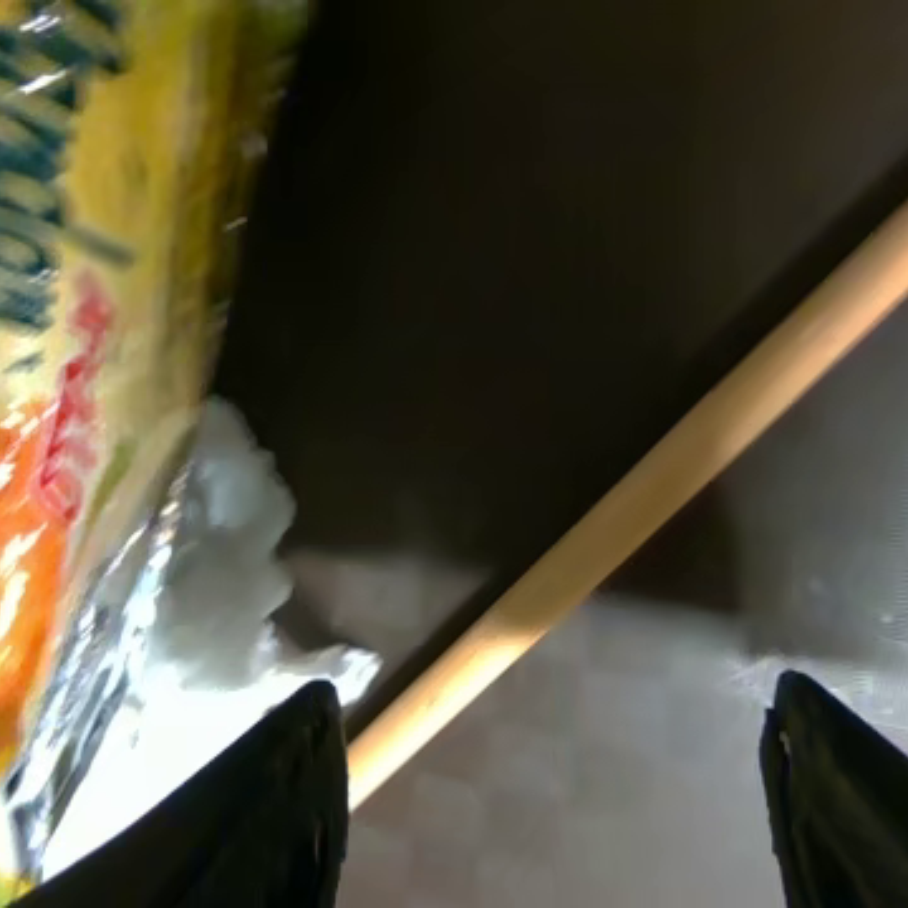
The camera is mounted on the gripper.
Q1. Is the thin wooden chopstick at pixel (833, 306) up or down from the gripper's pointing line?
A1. Shift up.

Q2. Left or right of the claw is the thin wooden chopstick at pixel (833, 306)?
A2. Right for the thin wooden chopstick at pixel (833, 306).

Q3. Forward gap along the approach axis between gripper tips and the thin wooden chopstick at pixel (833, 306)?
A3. 0.021 m forward.

